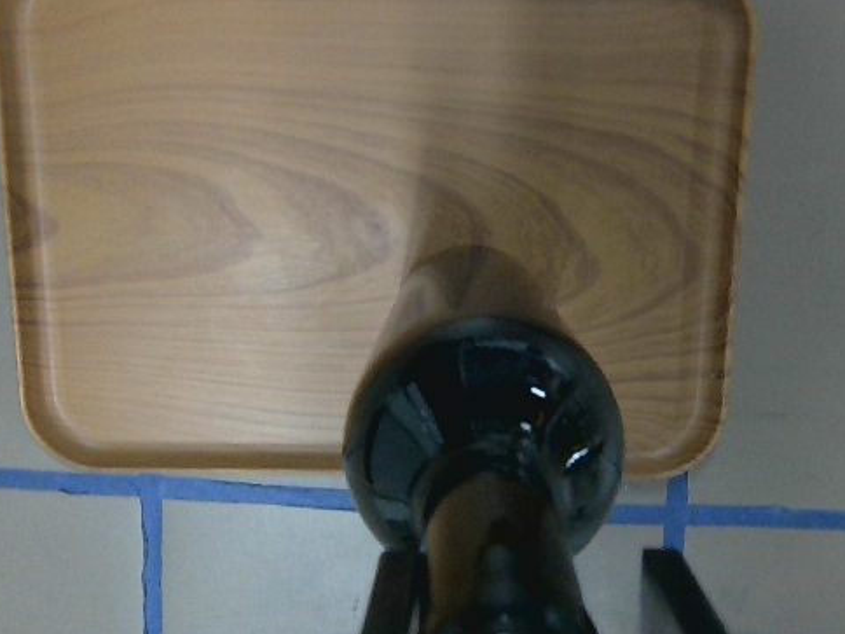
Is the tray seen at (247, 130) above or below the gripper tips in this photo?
above
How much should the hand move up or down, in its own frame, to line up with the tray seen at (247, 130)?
up 4.4 in
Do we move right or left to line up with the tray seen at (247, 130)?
left
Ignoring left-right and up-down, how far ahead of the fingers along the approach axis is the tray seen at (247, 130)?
~7.6 in
